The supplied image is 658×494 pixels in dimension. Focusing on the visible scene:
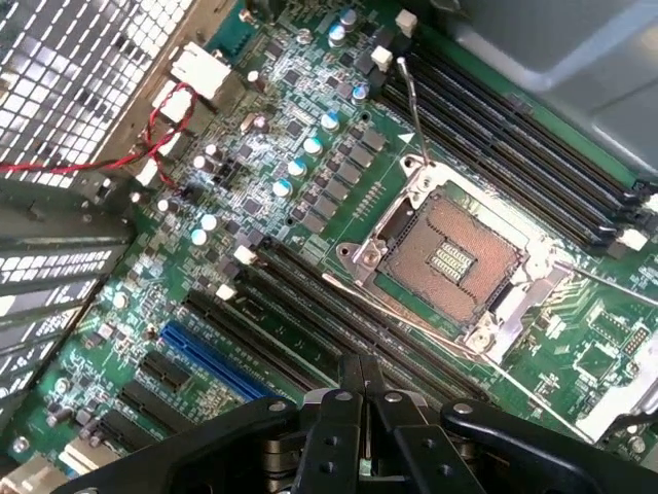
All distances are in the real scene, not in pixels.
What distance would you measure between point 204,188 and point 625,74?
19.4 cm

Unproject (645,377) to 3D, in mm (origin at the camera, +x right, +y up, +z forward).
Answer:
(119, -47, 150)

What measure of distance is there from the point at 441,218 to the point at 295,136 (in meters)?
0.087

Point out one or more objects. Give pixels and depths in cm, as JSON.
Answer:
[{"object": "CPU socket", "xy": [447, 252], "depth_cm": 20.9}]

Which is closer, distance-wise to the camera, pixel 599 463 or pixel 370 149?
pixel 599 463

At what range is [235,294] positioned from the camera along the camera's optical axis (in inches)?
8.13

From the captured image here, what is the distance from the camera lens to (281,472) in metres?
0.099

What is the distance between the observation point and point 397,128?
0.684ft

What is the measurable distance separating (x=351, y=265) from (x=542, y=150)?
11.3 centimetres

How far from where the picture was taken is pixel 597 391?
0.207 metres

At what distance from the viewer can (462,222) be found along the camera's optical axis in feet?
0.678

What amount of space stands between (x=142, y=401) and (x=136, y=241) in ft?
0.279

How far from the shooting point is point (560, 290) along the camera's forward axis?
0.681ft

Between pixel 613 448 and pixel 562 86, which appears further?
pixel 613 448

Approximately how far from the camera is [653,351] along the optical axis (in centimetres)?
15.2

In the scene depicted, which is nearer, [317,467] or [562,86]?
[317,467]

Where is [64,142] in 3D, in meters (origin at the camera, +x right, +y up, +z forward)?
(-0.105, 0.044, 0.160)

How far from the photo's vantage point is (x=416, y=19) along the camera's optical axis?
0.677 ft
